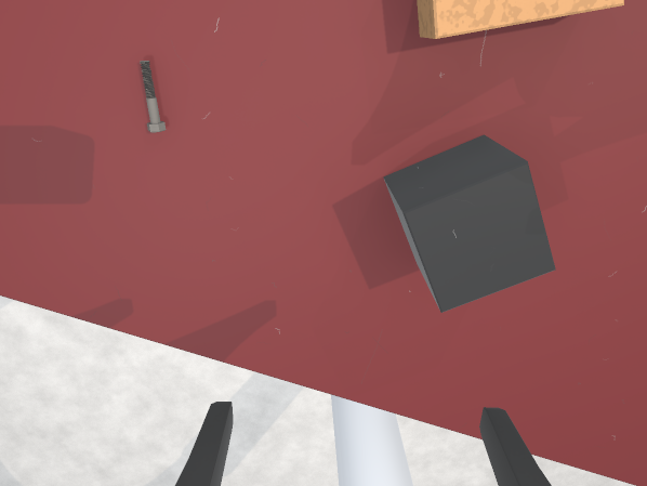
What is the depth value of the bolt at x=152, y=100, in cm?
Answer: It's about 19.7 centimeters away.
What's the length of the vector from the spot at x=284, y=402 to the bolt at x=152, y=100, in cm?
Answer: ~99.2 centimeters
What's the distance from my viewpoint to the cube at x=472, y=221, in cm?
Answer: It's roughly 18.0 centimeters from the lens.
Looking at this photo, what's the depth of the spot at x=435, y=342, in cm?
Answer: Approximately 25.5 centimeters.
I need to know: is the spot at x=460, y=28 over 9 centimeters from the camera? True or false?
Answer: true
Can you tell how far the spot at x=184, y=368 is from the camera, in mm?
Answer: I'd say 1055 millimeters.
